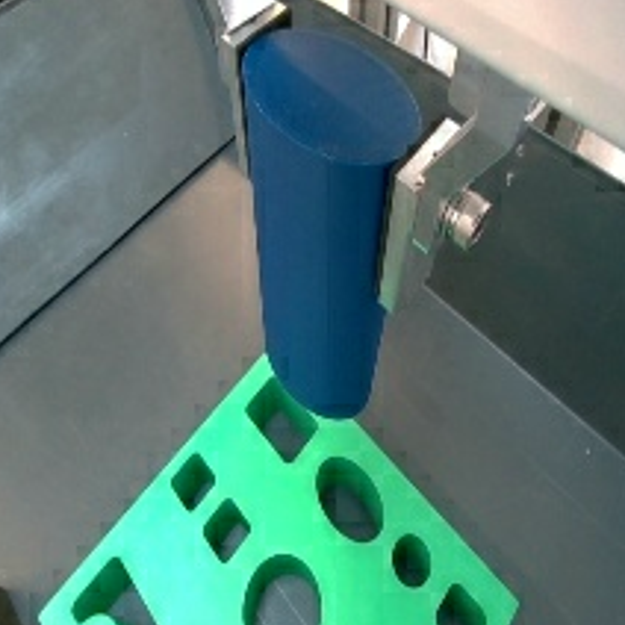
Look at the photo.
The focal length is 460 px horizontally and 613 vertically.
Q: Say whether the block at pixel (216, 567) sits closer to the lens than the spot at pixel (78, 308) does.
(1) Yes
(2) No
A: (1)
Q: Say whether the spot at pixel (520, 378) sits closer to the lens than the spot at pixel (78, 623) does.
(1) No
(2) Yes
A: (1)
Q: Say whether the spot at pixel (543, 7) sits closer to the lens than the spot at pixel (402, 393) does.
(1) No
(2) Yes
A: (2)
